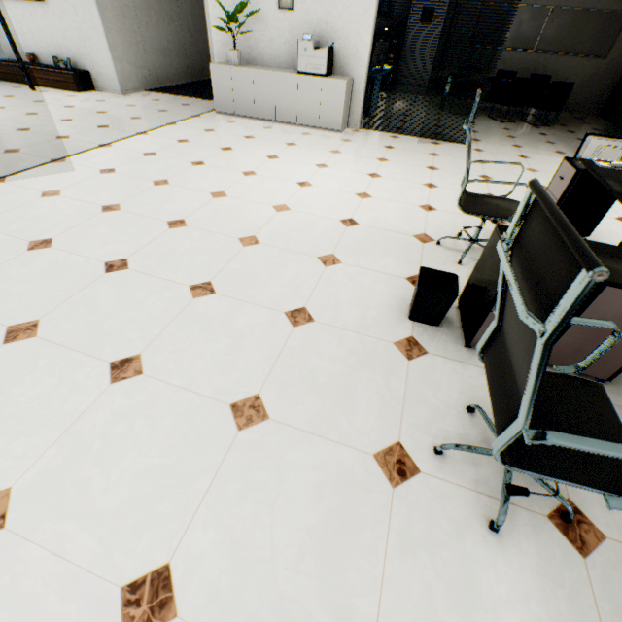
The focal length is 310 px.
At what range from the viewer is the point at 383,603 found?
1089mm

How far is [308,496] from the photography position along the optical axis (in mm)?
1319

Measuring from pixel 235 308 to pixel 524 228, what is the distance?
169cm

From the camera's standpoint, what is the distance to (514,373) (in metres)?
1.02

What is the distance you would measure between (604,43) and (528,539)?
1275 centimetres

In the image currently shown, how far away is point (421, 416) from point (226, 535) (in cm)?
105

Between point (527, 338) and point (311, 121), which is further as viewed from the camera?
point (311, 121)

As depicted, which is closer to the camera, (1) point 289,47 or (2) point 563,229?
(2) point 563,229

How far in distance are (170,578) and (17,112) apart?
7.69 metres

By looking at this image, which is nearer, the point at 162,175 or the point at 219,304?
the point at 219,304

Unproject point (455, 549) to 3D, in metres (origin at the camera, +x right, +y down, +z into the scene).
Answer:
(0.56, 0.93, 1.22)

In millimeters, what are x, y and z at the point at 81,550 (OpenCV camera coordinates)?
(-842, 877, 1139)

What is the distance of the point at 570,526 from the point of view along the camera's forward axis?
130cm

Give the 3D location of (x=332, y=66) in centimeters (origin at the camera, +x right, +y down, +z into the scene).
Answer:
(39, -434, 552)

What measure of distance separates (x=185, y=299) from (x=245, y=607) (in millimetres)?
1686

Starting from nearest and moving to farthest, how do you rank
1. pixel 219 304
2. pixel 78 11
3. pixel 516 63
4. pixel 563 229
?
pixel 563 229, pixel 219 304, pixel 78 11, pixel 516 63

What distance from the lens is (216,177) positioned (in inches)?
151

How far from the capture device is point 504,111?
8805 millimetres

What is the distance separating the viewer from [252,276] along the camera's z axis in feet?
7.92

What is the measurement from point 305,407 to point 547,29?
12.4 meters

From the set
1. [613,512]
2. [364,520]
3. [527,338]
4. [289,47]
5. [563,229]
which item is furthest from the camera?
[289,47]

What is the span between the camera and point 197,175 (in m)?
3.84

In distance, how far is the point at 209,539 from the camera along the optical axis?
119cm
